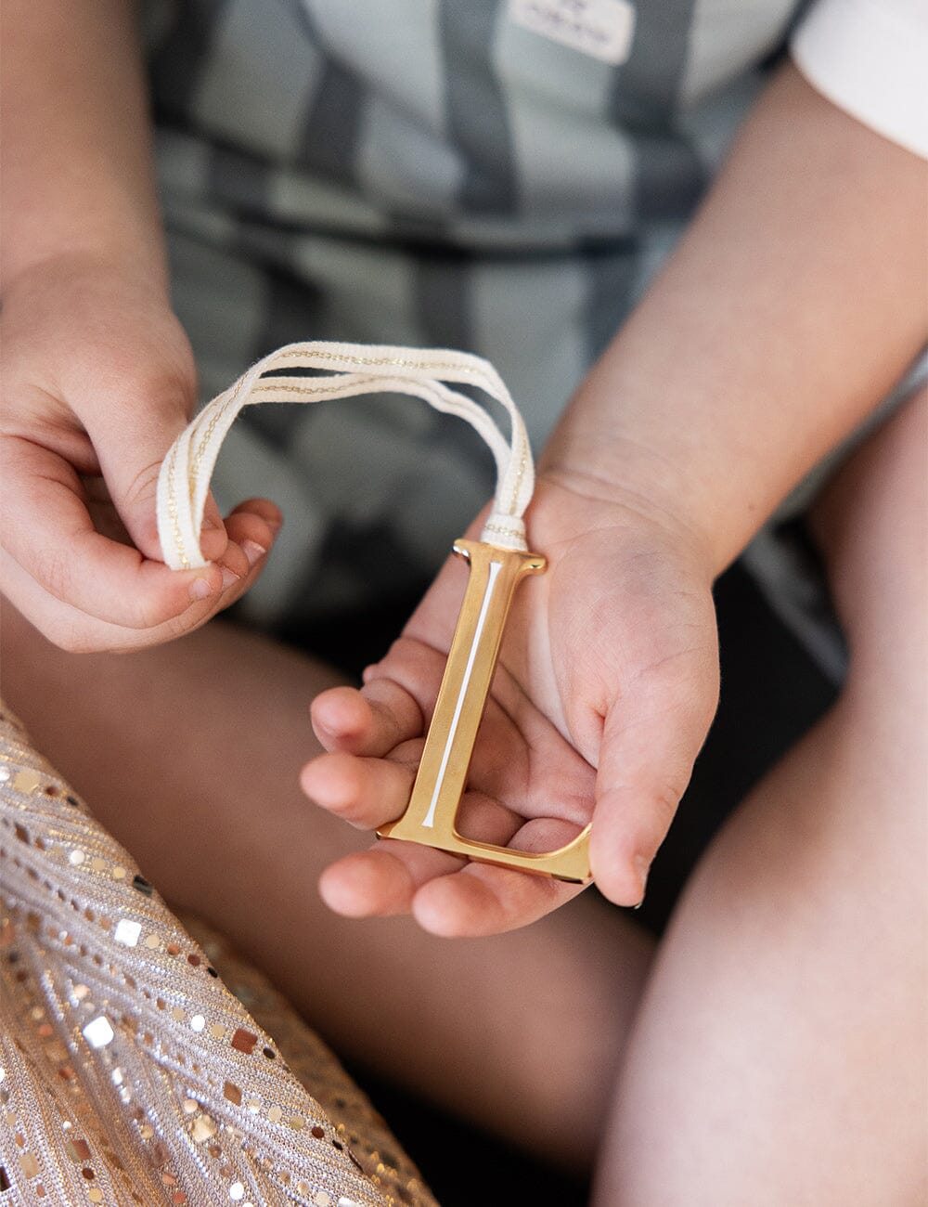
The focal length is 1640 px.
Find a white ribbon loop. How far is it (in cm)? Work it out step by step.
Pixel: (342, 382)
Edge pixels: (169, 451), (513, 405)
Apparent span = sqrt((513 - 169)^2 + (451 - 405)^2) = 347 px
Real span: about 7.9 cm
Depth = focal length * real span / apparent span = 1640 * 7.9 / 347 = 37.3 cm
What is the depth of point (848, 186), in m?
0.43
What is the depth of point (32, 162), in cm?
40.5
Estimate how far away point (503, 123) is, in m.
0.45
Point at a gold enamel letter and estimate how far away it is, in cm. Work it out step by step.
Pixel: (467, 719)
Edge pixels: (472, 858), (477, 542)
Apparent span = sqrt((477 - 472)^2 + (858 - 542)^2) = 316 px
Real span: about 6.7 cm
Depth = focal length * real span / apparent span = 1640 * 6.7 / 316 = 34.8 cm
